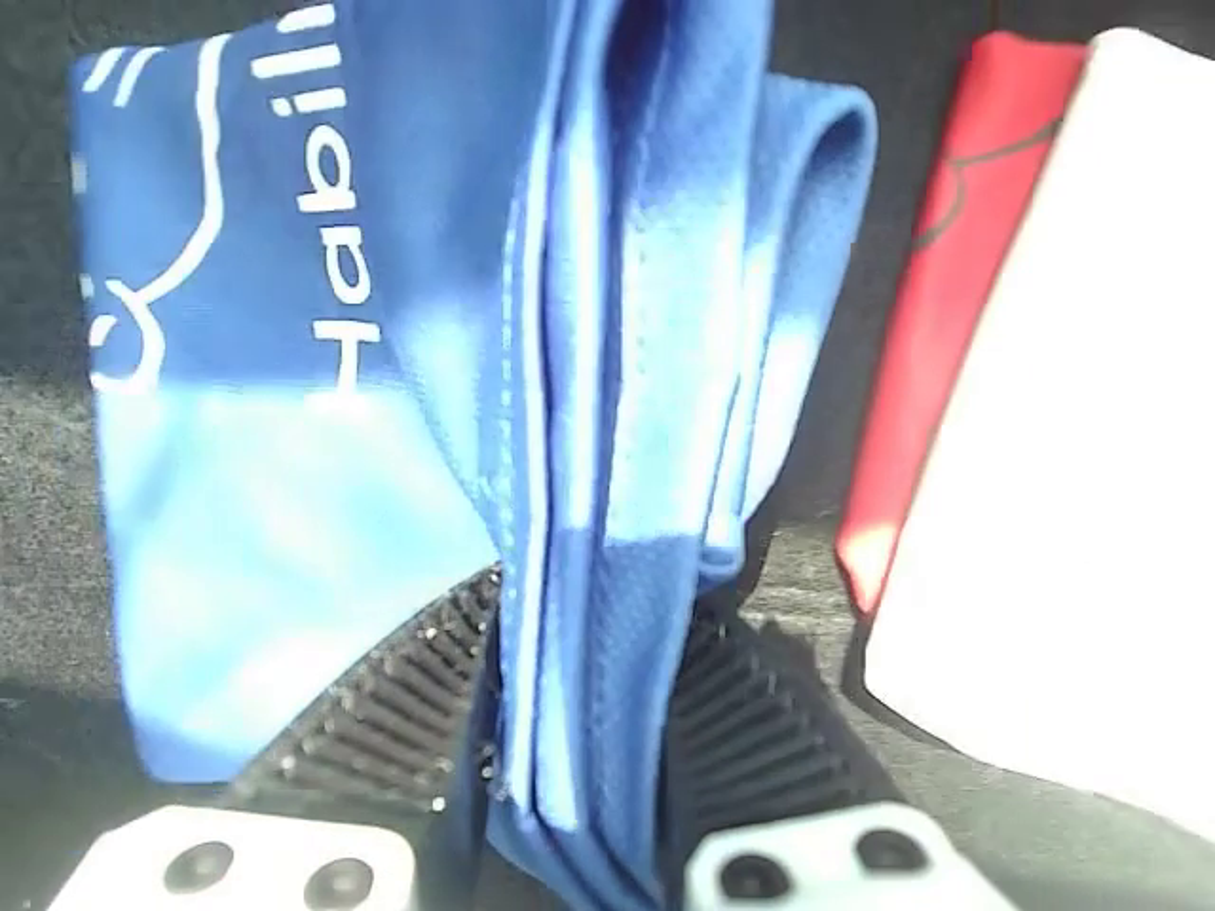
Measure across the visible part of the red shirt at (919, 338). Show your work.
Physical size: about 12.2 cm
Endpoints: (837, 554), (1033, 42)
Size in pixels = sqrt((1033 - 837)^2 + (554 - 42)^2) = 548 px
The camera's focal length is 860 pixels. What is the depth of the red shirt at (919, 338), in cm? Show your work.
Distance from the camera = focal length * physical size / size in pixels = 860 * 12.2 / 548 = 19.1 cm
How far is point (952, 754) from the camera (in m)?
0.233
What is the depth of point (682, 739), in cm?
9.4
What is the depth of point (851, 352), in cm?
21.0
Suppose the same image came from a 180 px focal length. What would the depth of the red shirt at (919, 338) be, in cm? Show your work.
Distance from the camera = focal length * physical size / size in pixels = 180 * 12.2 / 548 = 4.0 cm
